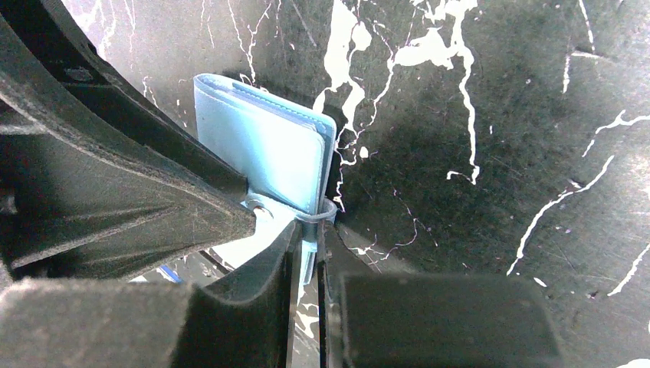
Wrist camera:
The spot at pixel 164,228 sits 12 centimeters from the camera.
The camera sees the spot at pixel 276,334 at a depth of 8 centimeters.
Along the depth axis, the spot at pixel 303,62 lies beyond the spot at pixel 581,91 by 4 centimeters.
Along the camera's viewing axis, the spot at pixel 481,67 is 10 centimeters out.
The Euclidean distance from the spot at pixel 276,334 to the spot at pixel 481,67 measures 9 centimeters.
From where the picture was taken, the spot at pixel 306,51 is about 13 centimeters away.
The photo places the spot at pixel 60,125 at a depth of 8 centimeters.
